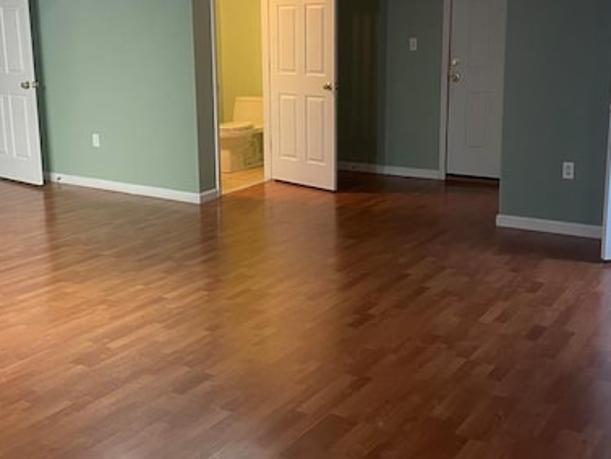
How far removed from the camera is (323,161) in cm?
649

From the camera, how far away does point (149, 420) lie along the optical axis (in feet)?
9.17

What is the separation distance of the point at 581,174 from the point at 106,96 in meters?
4.00

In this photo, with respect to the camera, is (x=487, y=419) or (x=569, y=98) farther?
(x=569, y=98)

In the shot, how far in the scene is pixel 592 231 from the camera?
16.3ft

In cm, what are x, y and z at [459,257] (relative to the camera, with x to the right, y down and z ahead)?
(98, 17, 464)

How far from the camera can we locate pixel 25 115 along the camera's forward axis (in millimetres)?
6692

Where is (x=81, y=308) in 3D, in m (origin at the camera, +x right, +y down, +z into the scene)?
(-1.18, 0.42, 3.86)

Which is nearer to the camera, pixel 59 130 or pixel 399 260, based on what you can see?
pixel 399 260

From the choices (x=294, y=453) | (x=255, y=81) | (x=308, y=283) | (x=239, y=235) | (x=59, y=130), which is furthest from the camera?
(x=255, y=81)

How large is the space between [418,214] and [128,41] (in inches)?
112

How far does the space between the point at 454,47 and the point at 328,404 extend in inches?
181

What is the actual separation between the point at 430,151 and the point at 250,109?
6.92ft

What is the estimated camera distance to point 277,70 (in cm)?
667

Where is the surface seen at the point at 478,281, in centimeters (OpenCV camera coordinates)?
(100, 29, 421)

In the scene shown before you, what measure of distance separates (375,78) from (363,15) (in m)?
0.62

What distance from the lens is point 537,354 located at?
3.29m

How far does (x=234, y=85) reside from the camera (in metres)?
8.06

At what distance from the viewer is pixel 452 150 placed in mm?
6862

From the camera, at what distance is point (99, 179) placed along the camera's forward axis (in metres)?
6.64

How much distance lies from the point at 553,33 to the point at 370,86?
8.29 ft

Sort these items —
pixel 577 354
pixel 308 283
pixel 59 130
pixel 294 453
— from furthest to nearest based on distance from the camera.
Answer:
pixel 59 130 → pixel 308 283 → pixel 577 354 → pixel 294 453

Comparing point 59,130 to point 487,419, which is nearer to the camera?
point 487,419
